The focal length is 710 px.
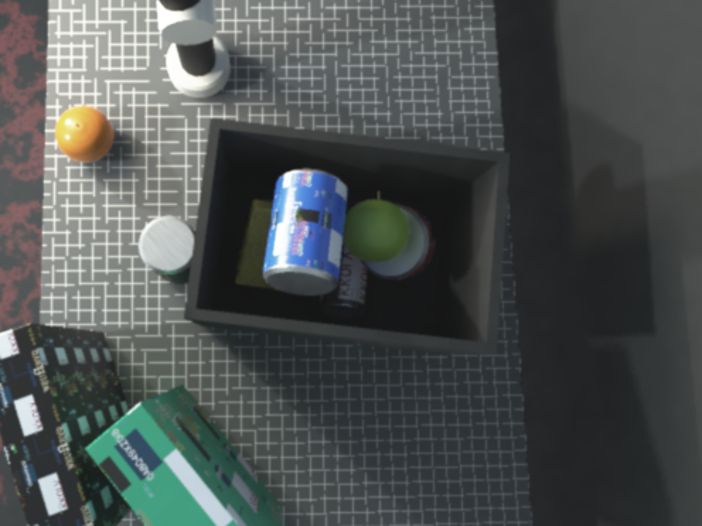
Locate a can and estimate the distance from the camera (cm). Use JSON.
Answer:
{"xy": [306, 232], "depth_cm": 67.5}

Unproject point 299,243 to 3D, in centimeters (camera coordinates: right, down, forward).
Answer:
(-4.9, -1.8, 67.1)

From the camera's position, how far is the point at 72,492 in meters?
0.568

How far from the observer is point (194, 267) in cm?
67.1

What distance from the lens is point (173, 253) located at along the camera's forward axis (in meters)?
0.766

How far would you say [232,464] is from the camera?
0.756 metres

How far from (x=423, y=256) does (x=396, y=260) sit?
1.18 inches

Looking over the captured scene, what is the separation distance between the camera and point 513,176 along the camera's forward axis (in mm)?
1237

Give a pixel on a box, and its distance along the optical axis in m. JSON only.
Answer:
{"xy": [53, 429], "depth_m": 0.572}

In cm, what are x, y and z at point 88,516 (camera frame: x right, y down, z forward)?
(-21.4, 20.8, 56.8)

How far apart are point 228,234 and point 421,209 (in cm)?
25.0

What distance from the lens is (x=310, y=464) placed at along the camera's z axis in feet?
2.878

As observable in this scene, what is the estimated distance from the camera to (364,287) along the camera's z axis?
0.839 metres

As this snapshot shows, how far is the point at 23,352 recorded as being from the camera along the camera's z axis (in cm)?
57.6
